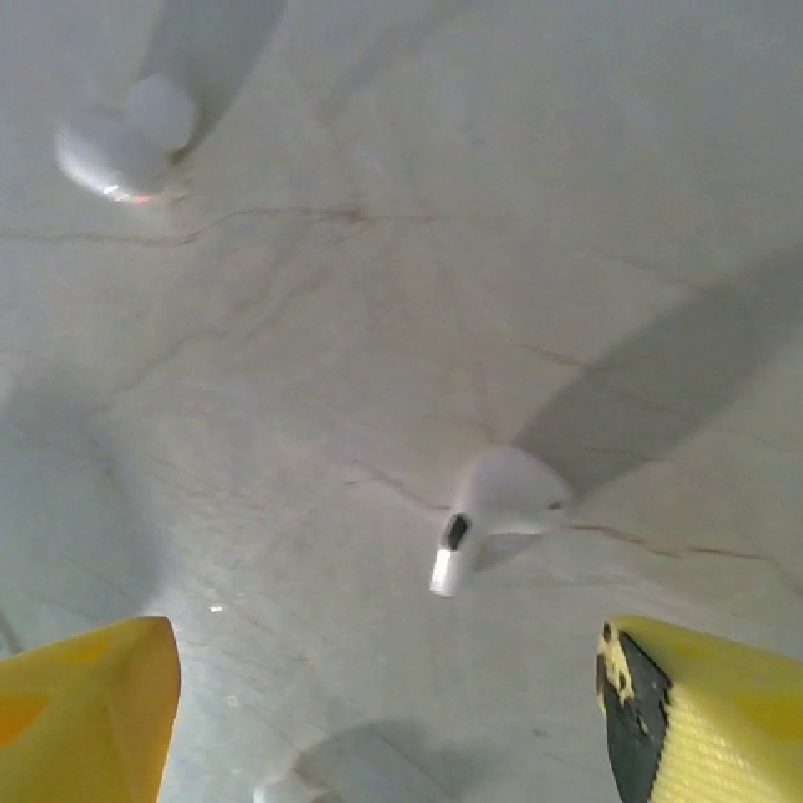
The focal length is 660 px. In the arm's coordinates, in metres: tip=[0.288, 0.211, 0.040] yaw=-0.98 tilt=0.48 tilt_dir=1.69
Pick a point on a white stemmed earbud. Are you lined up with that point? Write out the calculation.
White stemmed earbud: pixel (112, 151)
Spot straight below the gripper: (455, 559)
Offset right in the picture: about -0.061 m
Offset up in the picture: about 0.072 m
Picture right, in the arm's axes = (cos(yaw), sin(yaw)) = (cos(-0.98), sin(-0.98)) = (0.557, -0.830)
Picture up, in the arm's axes = (-sin(yaw), cos(yaw)) = (0.830, 0.557)
Move = offset right * picture right + offset up * picture up = -0.061 * (0.557, -0.830) + 0.072 * (0.830, 0.557) = (0.026, 0.091) m
Goal = tip + move = (0.288, 0.211) + (0.026, 0.091) = (0.314, 0.302) m
Length of the move = sqrt(0.026^2 + 0.091^2) = 0.095 m
Lined up (within 0.02 m)? 0.095 >= 0.02, so no
